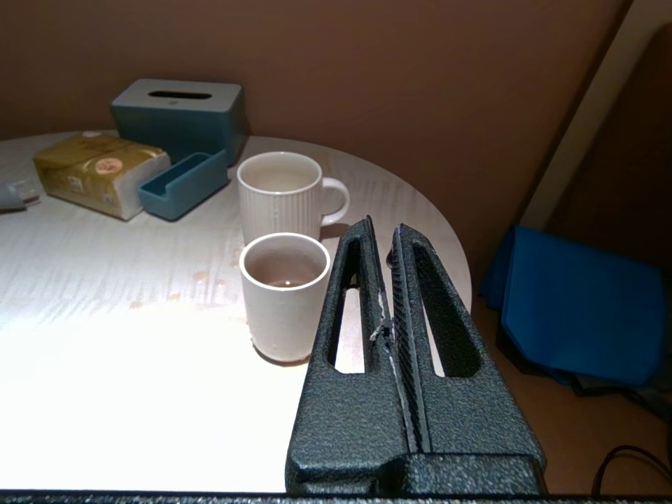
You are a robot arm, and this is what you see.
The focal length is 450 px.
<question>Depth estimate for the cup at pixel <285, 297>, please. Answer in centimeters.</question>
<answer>33.9cm</answer>
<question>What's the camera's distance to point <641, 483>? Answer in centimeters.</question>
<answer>64.9cm</answer>
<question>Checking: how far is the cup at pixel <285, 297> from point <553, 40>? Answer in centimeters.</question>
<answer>62.8cm</answer>
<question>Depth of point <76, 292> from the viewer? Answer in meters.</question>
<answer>0.483m</answer>
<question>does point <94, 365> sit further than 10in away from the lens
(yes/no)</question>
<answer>yes</answer>
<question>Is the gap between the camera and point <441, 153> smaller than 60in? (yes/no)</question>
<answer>yes</answer>
